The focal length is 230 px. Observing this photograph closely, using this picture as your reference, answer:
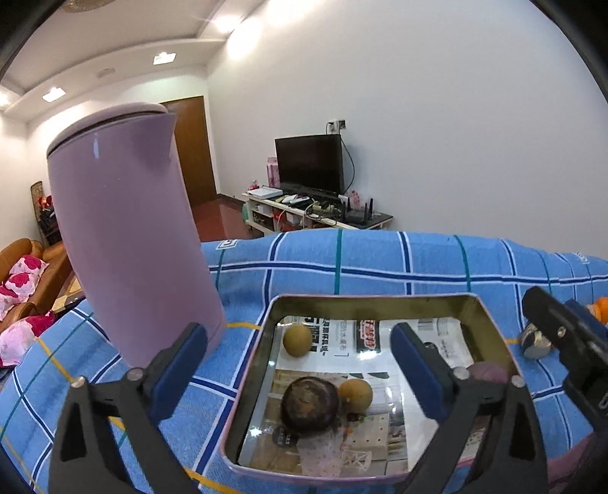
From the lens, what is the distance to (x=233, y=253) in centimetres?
30.0

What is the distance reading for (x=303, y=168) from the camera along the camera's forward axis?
1832 millimetres

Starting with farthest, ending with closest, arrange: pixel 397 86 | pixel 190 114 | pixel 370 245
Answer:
pixel 190 114
pixel 397 86
pixel 370 245

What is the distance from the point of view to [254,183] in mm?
2399

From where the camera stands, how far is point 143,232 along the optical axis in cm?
13.7

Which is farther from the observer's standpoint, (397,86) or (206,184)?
(206,184)

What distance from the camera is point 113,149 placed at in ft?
0.329

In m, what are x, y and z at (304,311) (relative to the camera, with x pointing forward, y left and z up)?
(0.217, -0.007, -0.049)

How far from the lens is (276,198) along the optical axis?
2009 millimetres

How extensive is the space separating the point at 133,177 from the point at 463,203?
55.34 inches

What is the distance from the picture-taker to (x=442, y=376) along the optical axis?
6.3cm

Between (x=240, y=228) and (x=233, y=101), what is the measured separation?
1.866 metres

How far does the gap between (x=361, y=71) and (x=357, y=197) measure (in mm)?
935

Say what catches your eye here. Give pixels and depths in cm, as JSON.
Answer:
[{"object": "dark round fruit", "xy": [310, 404], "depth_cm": 13.1}]

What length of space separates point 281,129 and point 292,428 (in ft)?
7.927

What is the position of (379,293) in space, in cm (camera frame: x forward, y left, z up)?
(23.2, -8.6, -3.5)

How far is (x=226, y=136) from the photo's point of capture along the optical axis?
315.0 centimetres

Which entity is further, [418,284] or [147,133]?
[418,284]
